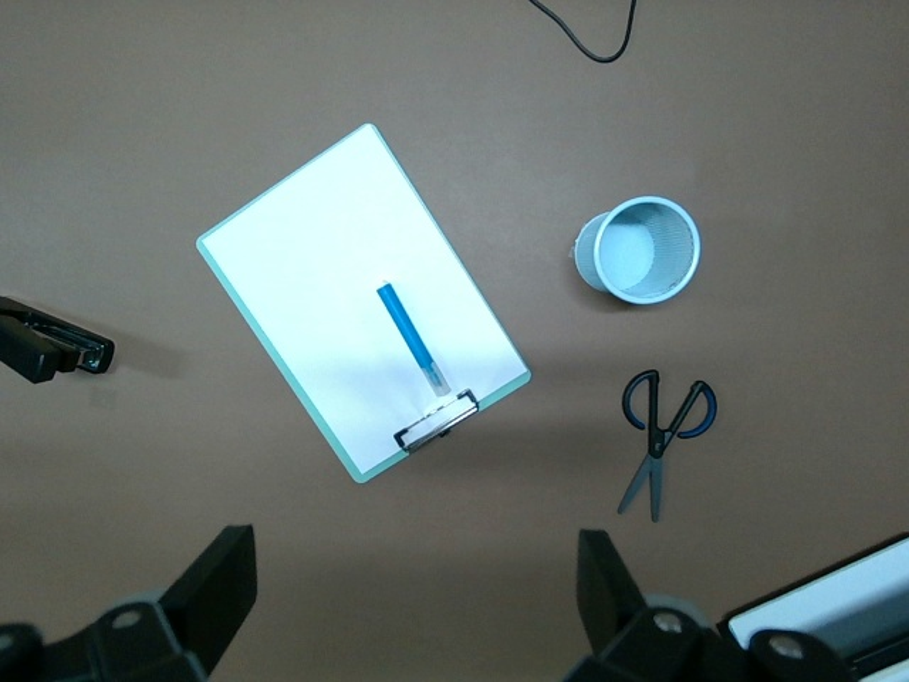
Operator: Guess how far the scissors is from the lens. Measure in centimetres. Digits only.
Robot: 57.6
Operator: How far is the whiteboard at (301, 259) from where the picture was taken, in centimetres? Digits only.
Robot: 56.8
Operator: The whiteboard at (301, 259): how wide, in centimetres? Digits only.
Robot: 22.1
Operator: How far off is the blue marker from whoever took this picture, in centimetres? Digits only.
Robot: 55.6
